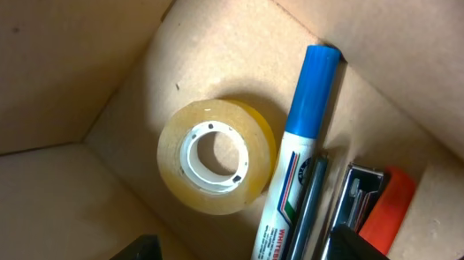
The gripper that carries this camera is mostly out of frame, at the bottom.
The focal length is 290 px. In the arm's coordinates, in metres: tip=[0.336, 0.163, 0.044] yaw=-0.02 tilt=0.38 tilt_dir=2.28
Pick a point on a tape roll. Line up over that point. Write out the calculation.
Tape roll: at (217, 194)
Where the gripper would land: (263, 211)
Gap right in the image ≈ -0.022 m
Gap up in the image ≈ 0.007 m
Image right, in the arm's axes = (cos(yaw), sin(yaw)) = (cos(-0.02), sin(-0.02)) = (1.000, -0.020)
Image up, in the arm's axes = (-sin(yaw), cos(yaw)) = (0.020, 1.000)
Move = gap right * image right + gap up * image up = -0.022 * (1.000, -0.020) + 0.007 * (0.020, 1.000) = (-0.022, 0.007) m
New position = tip + move = (0.336, 0.163) + (-0.022, 0.007) = (0.314, 0.170) m
Length of the move = sqrt((-0.022)^2 + 0.007^2) = 0.023 m
Lined up to begin with (within 0.02 m)? 0.023 >= 0.02, so no
